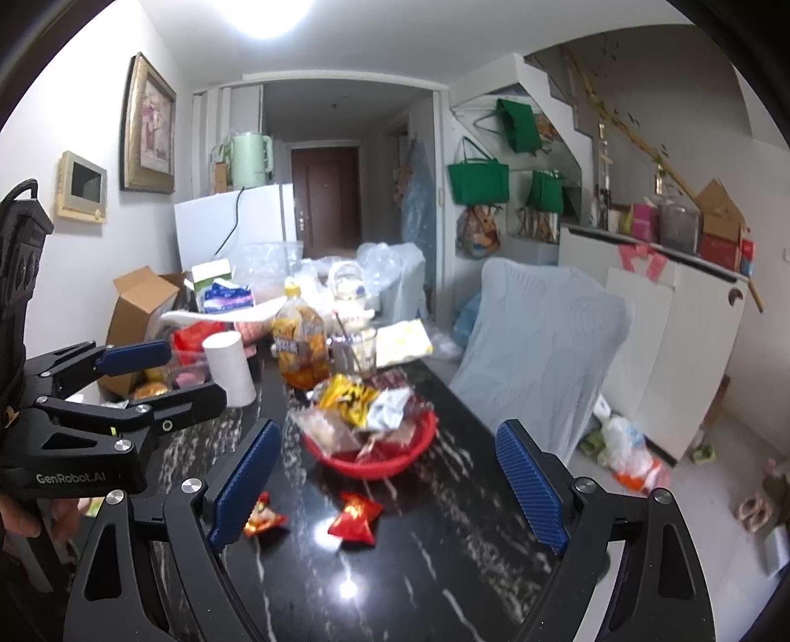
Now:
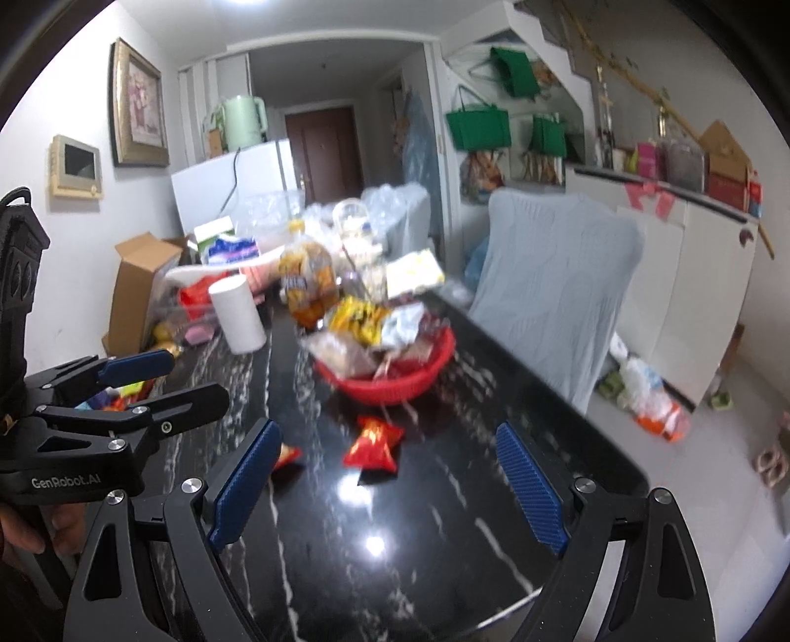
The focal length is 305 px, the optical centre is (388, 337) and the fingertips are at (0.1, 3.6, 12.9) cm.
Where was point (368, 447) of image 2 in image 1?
[349, 522]
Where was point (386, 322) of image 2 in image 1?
[373, 404]
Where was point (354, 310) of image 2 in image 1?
[343, 391]
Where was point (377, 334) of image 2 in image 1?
[363, 417]
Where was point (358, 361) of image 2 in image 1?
[344, 439]
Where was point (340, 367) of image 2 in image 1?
[326, 444]
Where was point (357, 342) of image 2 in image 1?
[344, 423]
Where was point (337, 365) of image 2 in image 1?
[324, 442]
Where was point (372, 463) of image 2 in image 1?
[352, 536]
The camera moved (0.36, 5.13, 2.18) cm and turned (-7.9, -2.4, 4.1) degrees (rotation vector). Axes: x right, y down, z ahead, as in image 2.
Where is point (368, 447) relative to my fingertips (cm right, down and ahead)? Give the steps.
Same point in image 1: (349, 522)
Lens distortion: too large to triangulate
Estimated depth ≈ 28.5 cm
Right of the camera ≈ -2.0 cm
Down from the camera ≈ 10.8 cm
From the fingertips = (right, down, depth) - fingertips = (-2.0, 10.8, 28.5) - (0.1, 3.6, 12.9) = (-2.1, 7.2, 15.6) cm
Between the fingers? no
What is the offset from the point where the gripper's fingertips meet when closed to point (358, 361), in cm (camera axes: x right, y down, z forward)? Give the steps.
Same point in image 1: (344, 439)
Lens distortion: too large to triangulate
Estimated depth ≈ 35.0 cm
Right of the camera = (x - centre x) · depth / focal length = (358 - 388) · 35.0 / 305 = -3.4 cm
Down from the camera = (y - centre y) · depth / focal length = (361 - 337) · 35.0 / 305 = 2.8 cm
From the fingertips = (right, down, depth) - fingertips = (-3.4, 2.8, 35.0) - (0.1, 3.6, 12.9) = (-3.5, -0.8, 22.1) cm
Between the fingers? no
